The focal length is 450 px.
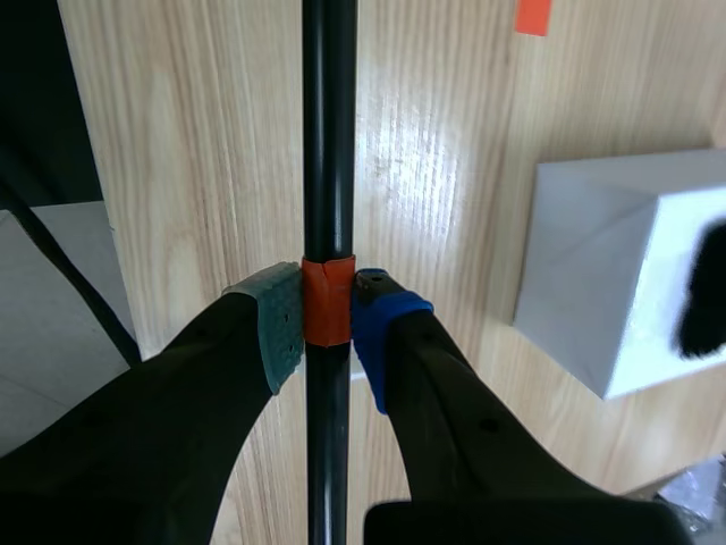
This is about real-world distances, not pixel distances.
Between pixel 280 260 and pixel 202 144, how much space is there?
6.6 cm

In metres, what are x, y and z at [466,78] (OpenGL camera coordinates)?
(0.048, 0.095, -0.220)

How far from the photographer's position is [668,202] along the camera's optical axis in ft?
0.619

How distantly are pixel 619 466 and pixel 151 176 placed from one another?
0.478 meters

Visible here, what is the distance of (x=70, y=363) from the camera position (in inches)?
34.22

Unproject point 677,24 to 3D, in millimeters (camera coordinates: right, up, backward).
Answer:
(174, 139, -248)

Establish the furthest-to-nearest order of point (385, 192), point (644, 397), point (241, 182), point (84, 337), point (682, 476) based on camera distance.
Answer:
point (84, 337) → point (682, 476) → point (644, 397) → point (385, 192) → point (241, 182)

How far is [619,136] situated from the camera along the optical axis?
26.7 cm

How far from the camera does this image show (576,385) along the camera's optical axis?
35.3cm

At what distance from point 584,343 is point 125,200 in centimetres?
23.6

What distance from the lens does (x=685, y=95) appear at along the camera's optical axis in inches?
10.68

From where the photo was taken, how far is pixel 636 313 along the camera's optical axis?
0.211m

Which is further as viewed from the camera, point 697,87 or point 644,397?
point 644,397

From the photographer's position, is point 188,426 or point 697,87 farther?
point 697,87

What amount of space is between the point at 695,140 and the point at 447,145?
186 mm

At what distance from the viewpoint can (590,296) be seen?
228 mm

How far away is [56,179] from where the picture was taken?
33.7 cm

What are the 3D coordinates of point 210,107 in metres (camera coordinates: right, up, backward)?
(-0.067, 0.068, -0.185)

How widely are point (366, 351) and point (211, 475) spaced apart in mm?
42

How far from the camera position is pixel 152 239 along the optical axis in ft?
0.653

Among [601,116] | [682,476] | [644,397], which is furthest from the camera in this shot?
[682,476]

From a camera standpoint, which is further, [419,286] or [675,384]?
[675,384]

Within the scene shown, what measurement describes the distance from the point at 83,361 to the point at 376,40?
3.072 ft
